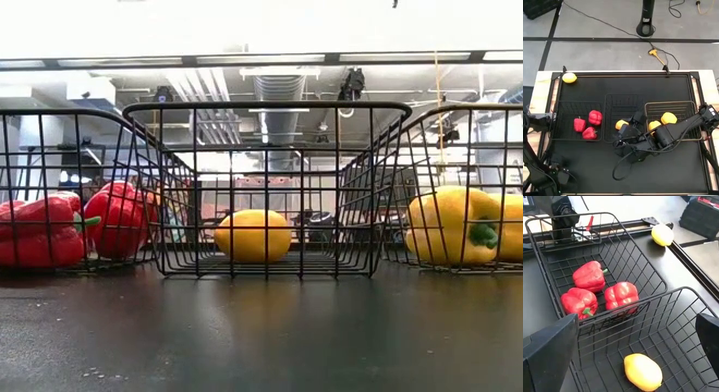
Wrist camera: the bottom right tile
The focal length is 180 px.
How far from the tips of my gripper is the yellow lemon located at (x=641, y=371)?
roughly 0.249 metres

